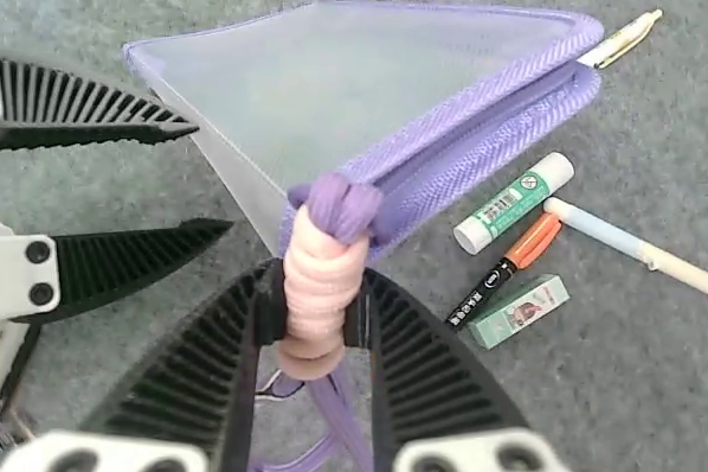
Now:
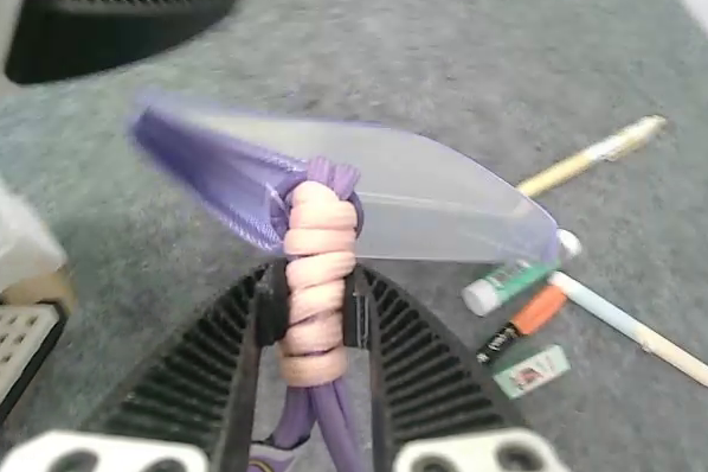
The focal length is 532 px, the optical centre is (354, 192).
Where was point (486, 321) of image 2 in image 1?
[479, 258]
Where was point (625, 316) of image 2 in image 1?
[627, 235]
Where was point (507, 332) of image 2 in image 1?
[502, 268]
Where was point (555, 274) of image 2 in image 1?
[550, 201]
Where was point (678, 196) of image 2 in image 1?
[683, 97]
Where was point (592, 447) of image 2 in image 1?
[598, 372]
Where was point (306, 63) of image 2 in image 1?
[255, 1]
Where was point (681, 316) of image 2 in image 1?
[689, 227]
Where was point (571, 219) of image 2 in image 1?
[564, 139]
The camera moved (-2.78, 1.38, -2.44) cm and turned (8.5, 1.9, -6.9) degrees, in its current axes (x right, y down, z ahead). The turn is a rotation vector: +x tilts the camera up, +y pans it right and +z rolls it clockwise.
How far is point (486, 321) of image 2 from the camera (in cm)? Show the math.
Same point in image 1: (479, 258)
Lens distortion: small
Without the rotation = (479, 258) rotated by (-8.5, -1.9, 6.9) degrees = (450, 353)
Disparity in x = 450 - 486 = -36 px
Pixels from centre = 450 - 354 = 96 px
Depth = (focal length * move right - pixels from centre * move ahead) / disparity = (532 * (-2.78) - 96 * (-2.44)) / (-36) = (-1478.96 - (-234.24)) / (-36) = -1244.72 / (-36) = 34.6 cm
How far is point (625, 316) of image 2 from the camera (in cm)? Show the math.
Same point in image 1: (627, 235)
Lens distortion: small
Without the rotation = (627, 235) rotated by (-8.5, -1.9, 6.9) degrees = (600, 347)
Disparity in y = 347 - 316 = 31 px
Pixels from centre = 347 - 192 = 155 px
Depth = (focal length * move down - pixels from centre * move ahead) / disparity = (532 * 1.38 - 155 * (-2.44)) / 31 = (734.16 - (-378.2)) / 31 = 1112.36 / 31 = 35.9 cm
